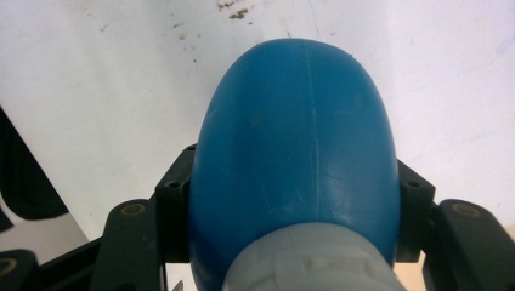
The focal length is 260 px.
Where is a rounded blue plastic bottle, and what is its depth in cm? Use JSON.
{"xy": [295, 164], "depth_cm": 6.8}
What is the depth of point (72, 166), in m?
0.264
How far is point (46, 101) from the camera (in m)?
0.243
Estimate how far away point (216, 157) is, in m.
0.075
